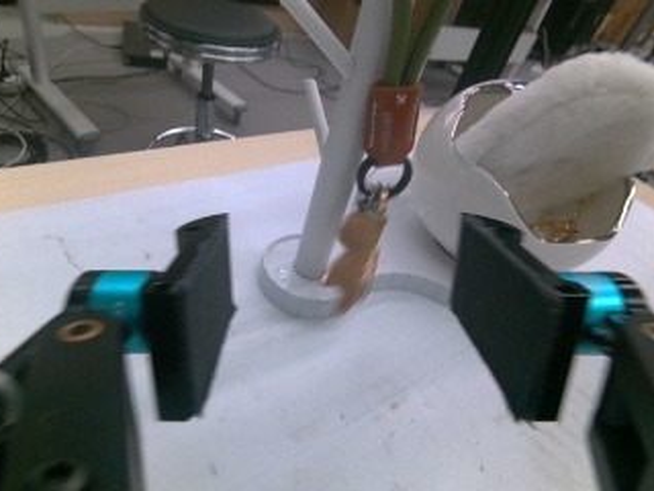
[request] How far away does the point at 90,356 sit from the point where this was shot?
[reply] 0.062 meters
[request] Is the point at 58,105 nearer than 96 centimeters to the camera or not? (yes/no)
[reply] no
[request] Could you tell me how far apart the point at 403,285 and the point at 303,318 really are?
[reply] 0.074 meters
